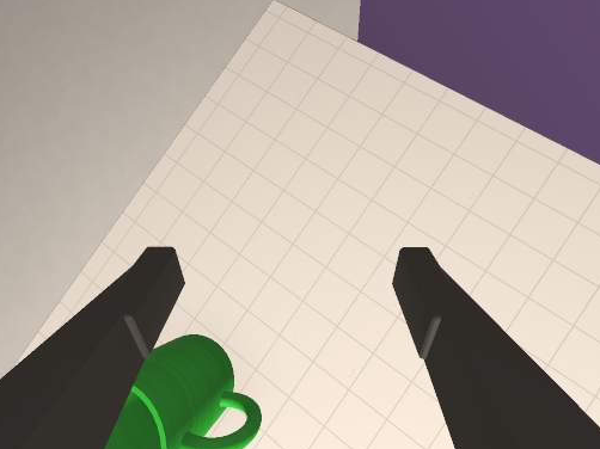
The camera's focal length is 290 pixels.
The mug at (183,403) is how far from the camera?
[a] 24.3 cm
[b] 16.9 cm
[b] 16.9 cm
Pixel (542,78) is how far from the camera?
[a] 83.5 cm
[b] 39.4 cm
[b] 39.4 cm
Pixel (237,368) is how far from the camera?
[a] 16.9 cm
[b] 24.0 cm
[b] 24.0 cm
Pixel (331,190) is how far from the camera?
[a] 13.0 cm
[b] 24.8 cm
[b] 24.8 cm
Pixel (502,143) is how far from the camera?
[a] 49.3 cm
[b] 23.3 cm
[b] 23.3 cm
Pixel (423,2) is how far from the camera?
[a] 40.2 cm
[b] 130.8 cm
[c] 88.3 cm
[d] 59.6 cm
[a] 40.2 cm
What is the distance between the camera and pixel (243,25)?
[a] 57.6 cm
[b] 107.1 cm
[b] 107.1 cm
